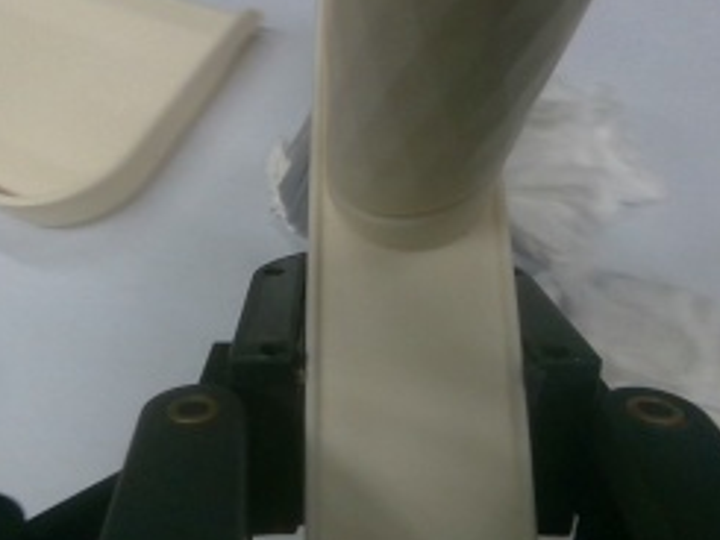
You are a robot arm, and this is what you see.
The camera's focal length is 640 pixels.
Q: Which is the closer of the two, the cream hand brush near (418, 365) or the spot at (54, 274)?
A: cream hand brush near (418, 365)
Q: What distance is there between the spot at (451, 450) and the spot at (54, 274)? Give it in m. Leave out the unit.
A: 0.153
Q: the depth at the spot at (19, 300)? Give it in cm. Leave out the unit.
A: 18.4
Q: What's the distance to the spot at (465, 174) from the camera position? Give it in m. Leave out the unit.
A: 0.076
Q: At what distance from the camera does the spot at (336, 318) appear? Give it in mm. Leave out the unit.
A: 84
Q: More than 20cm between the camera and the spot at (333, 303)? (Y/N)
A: N
